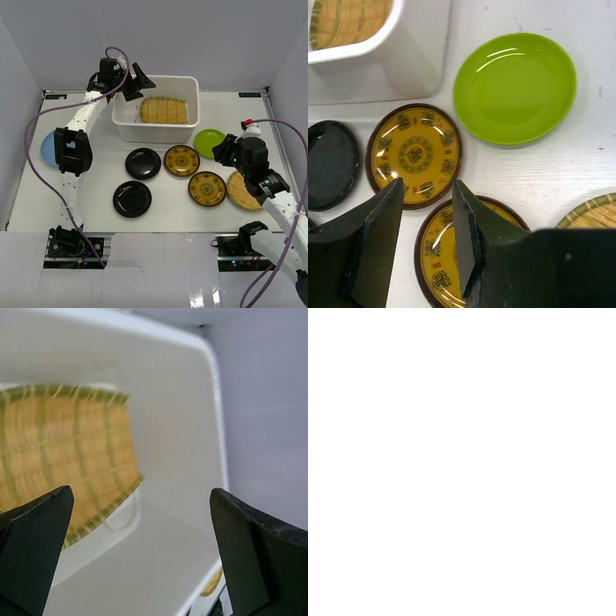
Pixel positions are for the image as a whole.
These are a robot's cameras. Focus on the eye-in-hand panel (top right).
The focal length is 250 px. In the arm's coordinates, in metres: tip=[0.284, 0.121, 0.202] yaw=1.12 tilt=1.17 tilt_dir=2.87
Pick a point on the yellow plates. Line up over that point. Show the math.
Yellow plates: pixel (413, 156)
Where the gripper would land: (487, 205)
Offset right in the picture ~ -0.103 m
Offset up in the picture ~ 0.070 m
Picture right, in the arm's axes = (cos(yaw), sin(yaw)) = (cos(1.12), sin(1.12)) = (0.436, 0.900)
Picture up, in the arm's axes = (-sin(yaw), cos(yaw)) = (-0.900, 0.436)
Move = offset right * picture right + offset up * picture up = -0.103 * (0.436, 0.900) + 0.070 * (-0.900, 0.436) = (-0.108, -0.062) m
New position = tip + move = (0.284, 0.121) + (-0.108, -0.062) = (0.176, 0.059) m
Length of the move = sqrt((-0.108)**2 + (-0.062)**2) = 0.125 m
Lined up already (within 0.02 m)? 0.125 >= 0.02, so no
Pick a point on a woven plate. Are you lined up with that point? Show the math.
Woven plate: pixel (604, 212)
Where the gripper would land: (487, 205)
Offset right in the picture ~ 0.122 m
Offset up in the picture ~ -0.011 m
Picture right, in the arm's axes = (cos(yaw), sin(yaw)) = (cos(1.12), sin(1.12)) = (0.436, 0.900)
Picture up, in the arm's axes = (-sin(yaw), cos(yaw)) = (-0.900, 0.436)
Move = offset right * picture right + offset up * picture up = 0.122 * (0.436, 0.900) + (-0.011) * (-0.900, 0.436) = (0.063, 0.105) m
New position = tip + move = (0.284, 0.121) + (0.063, 0.105) = (0.347, 0.226) m
Length of the move = sqrt(0.063**2 + 0.105**2) = 0.122 m
Lined up (within 0.02 m)? 0.122 >= 0.02, so no
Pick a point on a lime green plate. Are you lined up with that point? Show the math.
Lime green plate: pixel (514, 87)
Where the gripper would land: (487, 205)
Offset right in the picture ~ 0.044 m
Offset up in the picture ~ 0.149 m
Picture right, in the arm's axes = (cos(yaw), sin(yaw)) = (cos(1.12), sin(1.12)) = (0.436, 0.900)
Picture up, in the arm's axes = (-sin(yaw), cos(yaw)) = (-0.900, 0.436)
Move = offset right * picture right + offset up * picture up = 0.044 * (0.436, 0.900) + 0.149 * (-0.900, 0.436) = (-0.115, 0.105) m
New position = tip + move = (0.284, 0.121) + (-0.115, 0.105) = (0.169, 0.226) m
Length of the move = sqrt((-0.115)**2 + 0.105**2) = 0.156 m
Lined up (within 0.02 m)? 0.156 >= 0.02, so no
